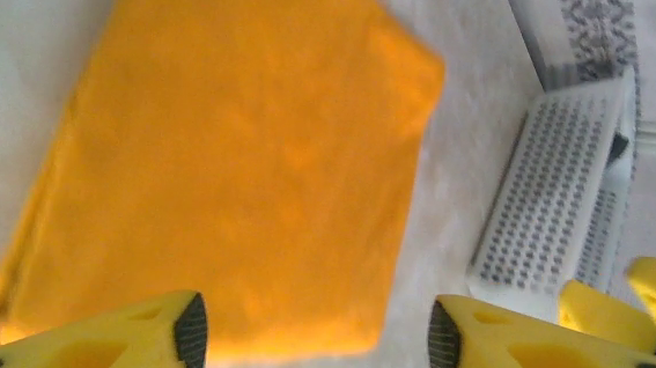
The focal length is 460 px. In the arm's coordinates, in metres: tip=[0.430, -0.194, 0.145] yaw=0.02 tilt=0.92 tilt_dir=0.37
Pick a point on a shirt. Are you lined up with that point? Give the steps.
Shirt: at (241, 134)
Where the gripper would land, going straight down: (81, 210)
Offset right in the image ≈ 0.068 m
Offset up in the image ≈ 0.021 m
Image right, in the arm's axes = (cos(yaw), sin(yaw)) = (cos(0.02), sin(0.02)) = (1.000, 0.020)
Image up, in the arm's axes = (-sin(yaw), cos(yaw)) = (-0.020, 1.000)
Move = offset right × image right + offset up × image up = 0.068 × (1.000, 0.020) + 0.021 × (-0.020, 1.000) = (0.068, 0.022) m
New position = tip + move = (0.430, -0.194) + (0.068, 0.022) = (0.498, -0.172) m
Length of the move = √(0.068² + 0.022²) = 0.071 m
Lined up (within 0.02 m)? 0.071 ≥ 0.02, so no
